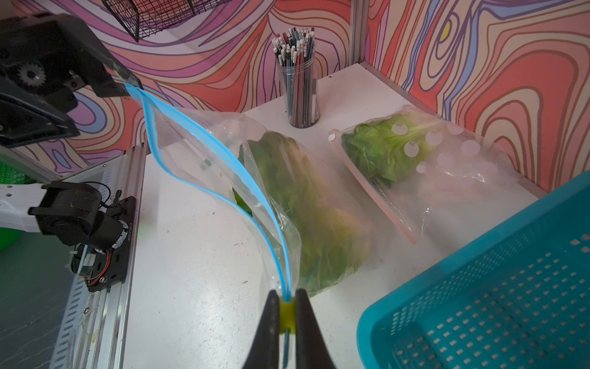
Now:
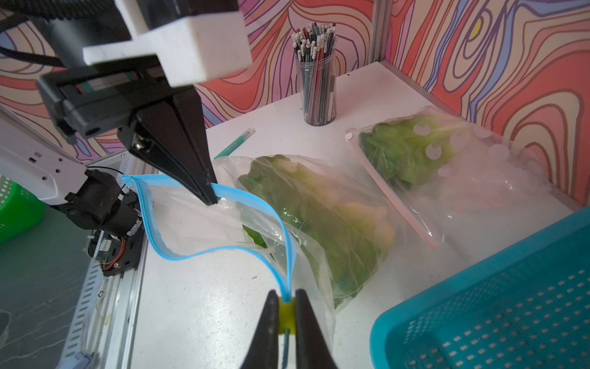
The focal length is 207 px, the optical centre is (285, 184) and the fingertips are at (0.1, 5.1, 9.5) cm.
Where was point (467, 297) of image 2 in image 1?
[453, 281]
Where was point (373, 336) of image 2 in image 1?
[360, 330]
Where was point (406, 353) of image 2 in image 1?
[393, 344]
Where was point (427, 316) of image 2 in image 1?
[416, 303]
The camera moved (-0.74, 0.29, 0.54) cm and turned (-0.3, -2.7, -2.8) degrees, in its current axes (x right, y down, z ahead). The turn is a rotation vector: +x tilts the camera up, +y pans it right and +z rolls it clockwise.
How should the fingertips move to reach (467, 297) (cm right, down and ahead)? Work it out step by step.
Match in image 1: (453, 281)
Lens distortion: small, but non-square pixels can throw off triangulation
Depth ≈ 22.4 cm
Right of the camera ≈ 19.8 cm
Down from the camera ≈ 11.5 cm
Offset = (right, down, depth) - fingertips = (19.8, 11.5, 22.4) - (0.1, 5.1, 9.5) = (19.7, 6.4, 12.9) cm
Between the fingers? no
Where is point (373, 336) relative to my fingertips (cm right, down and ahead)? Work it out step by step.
Match in image 1: (360, 330)
Lens distortion: small
Corrected for the turn = (360, 330) rotated by (0.3, 2.7, 2.8) degrees = (364, 335)
Parallax in x = 364 - 373 = -9 px, too small to triangulate
Depth ≈ 19.7 cm
Right of the camera ≈ 8.5 cm
Down from the camera ≈ 13.6 cm
Offset = (right, down, depth) - fingertips = (8.5, 13.6, 19.7) - (0.1, 5.1, 9.5) = (8.4, 8.5, 10.2) cm
Between the fingers? no
